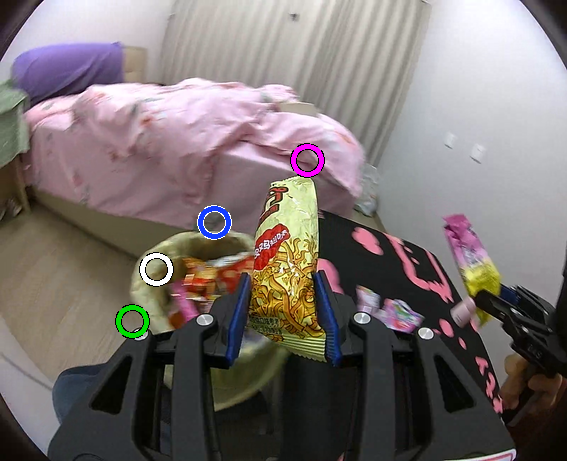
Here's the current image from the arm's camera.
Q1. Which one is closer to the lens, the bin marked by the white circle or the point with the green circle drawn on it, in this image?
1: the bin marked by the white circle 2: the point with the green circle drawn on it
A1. 1

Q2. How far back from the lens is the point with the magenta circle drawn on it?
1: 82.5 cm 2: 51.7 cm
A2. 2

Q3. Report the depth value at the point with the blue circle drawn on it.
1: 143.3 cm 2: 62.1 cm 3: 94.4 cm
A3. 2

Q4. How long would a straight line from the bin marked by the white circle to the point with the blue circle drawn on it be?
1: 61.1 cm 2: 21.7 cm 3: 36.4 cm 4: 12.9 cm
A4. 3

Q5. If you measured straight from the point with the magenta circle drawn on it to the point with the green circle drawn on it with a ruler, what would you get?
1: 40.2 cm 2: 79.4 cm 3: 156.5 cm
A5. 2

